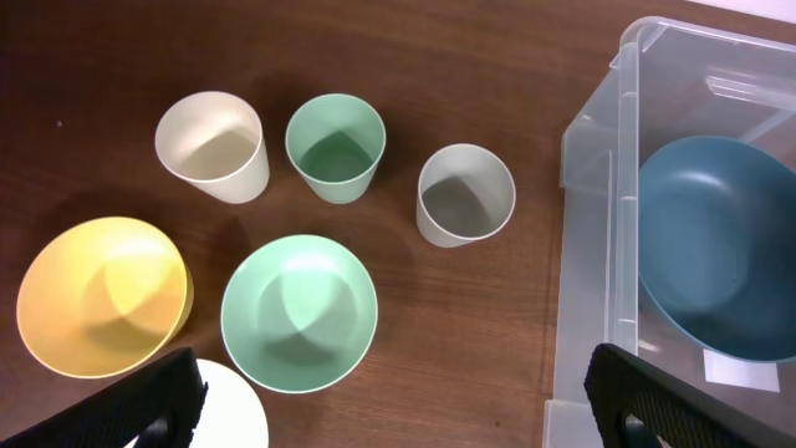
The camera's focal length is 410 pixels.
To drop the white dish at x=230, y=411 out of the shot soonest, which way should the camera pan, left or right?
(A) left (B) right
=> B
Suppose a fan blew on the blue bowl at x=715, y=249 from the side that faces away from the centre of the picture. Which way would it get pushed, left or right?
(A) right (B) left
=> B
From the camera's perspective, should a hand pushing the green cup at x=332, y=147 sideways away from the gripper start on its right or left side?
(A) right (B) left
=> A
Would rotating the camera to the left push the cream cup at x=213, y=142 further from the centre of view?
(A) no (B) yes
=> A
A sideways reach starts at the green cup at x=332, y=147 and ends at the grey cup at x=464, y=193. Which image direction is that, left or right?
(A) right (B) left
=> A
